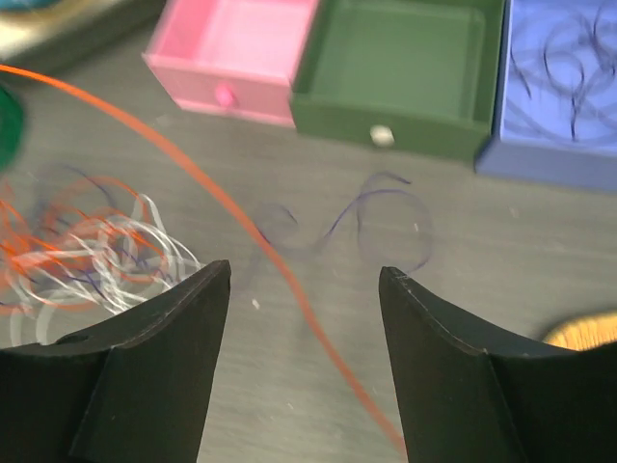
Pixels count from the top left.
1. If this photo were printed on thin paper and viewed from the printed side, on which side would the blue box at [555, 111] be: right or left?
right
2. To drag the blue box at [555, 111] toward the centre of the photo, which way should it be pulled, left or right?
left
